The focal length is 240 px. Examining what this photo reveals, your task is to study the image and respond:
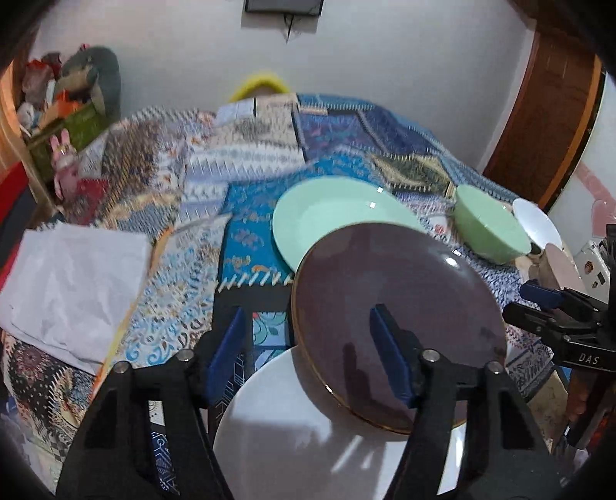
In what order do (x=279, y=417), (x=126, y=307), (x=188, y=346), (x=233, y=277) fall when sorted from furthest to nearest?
(x=126, y=307)
(x=233, y=277)
(x=188, y=346)
(x=279, y=417)

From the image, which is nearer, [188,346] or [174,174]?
[188,346]

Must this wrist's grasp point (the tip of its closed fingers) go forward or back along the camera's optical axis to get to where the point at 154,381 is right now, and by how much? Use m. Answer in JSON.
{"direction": "back", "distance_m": 0.074}

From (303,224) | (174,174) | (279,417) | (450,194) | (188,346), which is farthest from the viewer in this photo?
(174,174)

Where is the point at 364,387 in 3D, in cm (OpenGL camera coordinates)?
(3.1, -7.9, -11.5)

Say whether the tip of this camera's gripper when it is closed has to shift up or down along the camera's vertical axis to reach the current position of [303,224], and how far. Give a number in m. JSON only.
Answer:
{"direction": "up", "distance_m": 0.061}

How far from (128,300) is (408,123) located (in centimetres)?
90.7

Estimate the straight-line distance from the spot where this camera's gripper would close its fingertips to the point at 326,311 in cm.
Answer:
2.3

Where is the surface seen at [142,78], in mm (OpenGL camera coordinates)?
(-958, 984, -831)

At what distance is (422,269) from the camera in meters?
0.20

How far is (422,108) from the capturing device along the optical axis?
1.38 metres

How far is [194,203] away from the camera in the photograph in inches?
14.18

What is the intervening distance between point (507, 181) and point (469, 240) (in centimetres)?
212.8

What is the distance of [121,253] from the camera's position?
31.8cm

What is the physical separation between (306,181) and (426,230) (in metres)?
0.17

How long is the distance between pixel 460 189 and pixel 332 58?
1284mm

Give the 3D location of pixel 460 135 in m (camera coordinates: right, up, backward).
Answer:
(1.342, 1.002, -1.594)

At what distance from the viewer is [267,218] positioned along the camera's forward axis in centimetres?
25.7

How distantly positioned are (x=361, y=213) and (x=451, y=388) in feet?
0.81

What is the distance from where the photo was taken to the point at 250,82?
3.546 feet

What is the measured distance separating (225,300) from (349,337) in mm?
108

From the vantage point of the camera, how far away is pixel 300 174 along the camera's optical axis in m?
0.34

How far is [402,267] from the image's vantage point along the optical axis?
19.3 cm

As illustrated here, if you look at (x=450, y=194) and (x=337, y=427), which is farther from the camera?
(x=450, y=194)

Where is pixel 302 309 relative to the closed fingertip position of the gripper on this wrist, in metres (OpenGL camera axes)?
(-0.004, -0.003, -0.013)

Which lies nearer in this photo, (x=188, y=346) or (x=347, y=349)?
(x=347, y=349)

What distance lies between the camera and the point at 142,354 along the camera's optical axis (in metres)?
0.15
